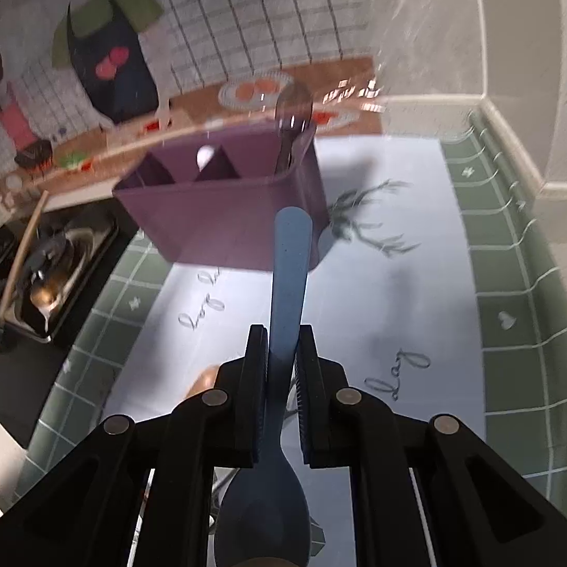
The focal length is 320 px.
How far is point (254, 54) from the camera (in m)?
0.369
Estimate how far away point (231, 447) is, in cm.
6.5
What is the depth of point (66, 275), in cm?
37.5
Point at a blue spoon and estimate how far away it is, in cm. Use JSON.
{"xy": [263, 513], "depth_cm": 10.3}
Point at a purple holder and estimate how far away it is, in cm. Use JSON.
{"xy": [214, 215], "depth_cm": 25.3}
